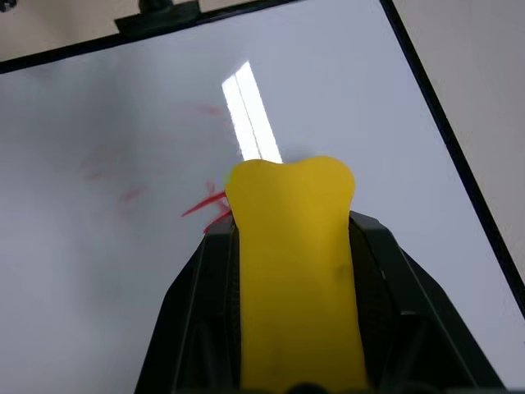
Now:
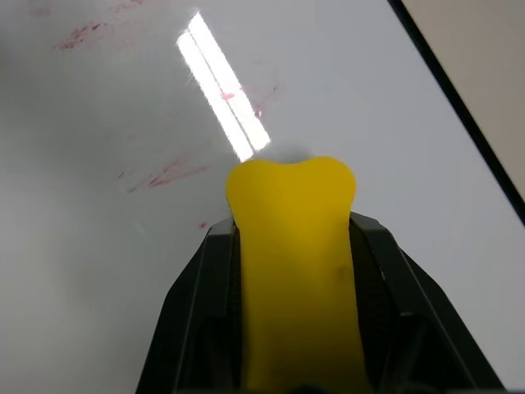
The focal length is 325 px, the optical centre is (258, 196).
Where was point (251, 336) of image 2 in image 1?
moved
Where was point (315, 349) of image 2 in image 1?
moved
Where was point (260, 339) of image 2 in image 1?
moved
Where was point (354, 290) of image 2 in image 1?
on the gripper
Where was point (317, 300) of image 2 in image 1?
moved
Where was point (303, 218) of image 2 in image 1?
moved
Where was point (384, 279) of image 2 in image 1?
on the gripper
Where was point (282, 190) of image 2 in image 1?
moved
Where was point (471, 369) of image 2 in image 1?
on the gripper
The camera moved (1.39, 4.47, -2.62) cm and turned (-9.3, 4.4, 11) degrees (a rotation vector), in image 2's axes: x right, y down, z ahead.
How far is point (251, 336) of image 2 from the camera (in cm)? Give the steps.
In image 1: it moved, so can't triangulate
Depth by eye ~ 7.2 cm
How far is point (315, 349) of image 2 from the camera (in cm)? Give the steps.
In image 1: it moved, so can't triangulate
Depth by eye ~ 7.2 cm
